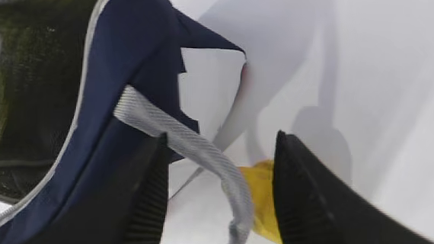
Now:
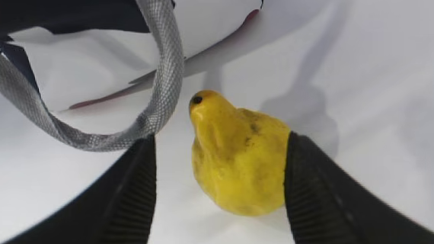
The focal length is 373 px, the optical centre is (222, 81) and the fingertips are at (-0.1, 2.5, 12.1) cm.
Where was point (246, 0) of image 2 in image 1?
[233, 63]
